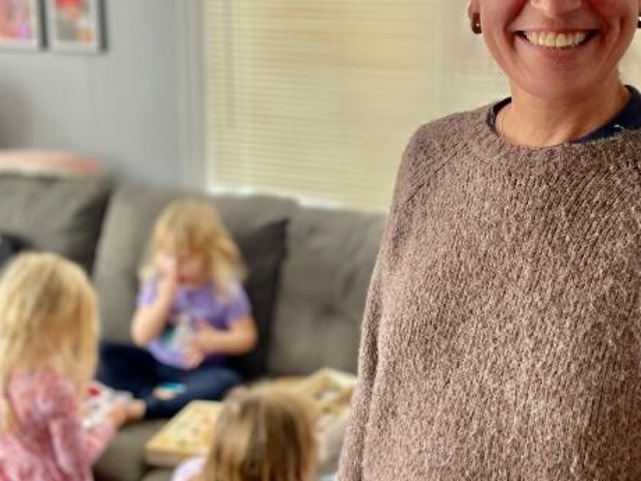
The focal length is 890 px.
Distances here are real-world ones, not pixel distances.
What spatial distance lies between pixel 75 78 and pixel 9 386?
1.60m

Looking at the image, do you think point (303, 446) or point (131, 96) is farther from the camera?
point (131, 96)

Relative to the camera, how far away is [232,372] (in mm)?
2383

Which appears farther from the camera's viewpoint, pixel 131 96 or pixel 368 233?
pixel 131 96

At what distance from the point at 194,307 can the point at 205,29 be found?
102 centimetres

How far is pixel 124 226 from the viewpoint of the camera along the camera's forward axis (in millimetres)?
2756

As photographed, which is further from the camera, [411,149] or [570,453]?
[411,149]

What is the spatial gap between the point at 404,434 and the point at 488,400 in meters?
0.12

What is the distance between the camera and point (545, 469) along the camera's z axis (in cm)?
77

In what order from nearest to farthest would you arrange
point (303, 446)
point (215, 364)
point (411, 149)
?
point (411, 149) < point (303, 446) < point (215, 364)

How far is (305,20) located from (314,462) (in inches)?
63.1

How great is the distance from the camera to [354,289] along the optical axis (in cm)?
243

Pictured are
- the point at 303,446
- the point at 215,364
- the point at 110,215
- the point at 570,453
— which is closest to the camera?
the point at 570,453

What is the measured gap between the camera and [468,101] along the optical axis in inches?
102

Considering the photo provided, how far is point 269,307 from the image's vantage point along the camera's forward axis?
253 cm

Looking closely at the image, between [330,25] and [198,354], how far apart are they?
109 cm

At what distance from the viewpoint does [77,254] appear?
2.87 meters

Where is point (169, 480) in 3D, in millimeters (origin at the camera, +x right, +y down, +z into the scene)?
(-330, 523, 2005)

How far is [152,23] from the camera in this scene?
298 cm

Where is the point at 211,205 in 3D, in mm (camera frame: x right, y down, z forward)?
(-318, -103, 2611)

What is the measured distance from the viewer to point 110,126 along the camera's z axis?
3171 mm

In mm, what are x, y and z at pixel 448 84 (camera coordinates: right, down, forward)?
(377, -461, 2599)

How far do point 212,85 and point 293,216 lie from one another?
2.16 feet
